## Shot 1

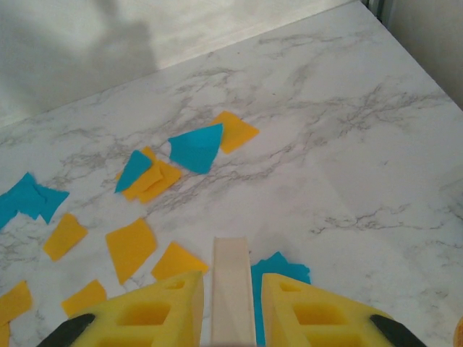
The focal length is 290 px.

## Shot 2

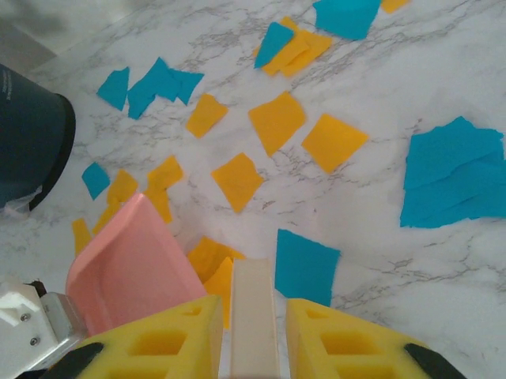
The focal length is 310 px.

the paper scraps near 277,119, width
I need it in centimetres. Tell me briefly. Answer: Around 5.5cm across.
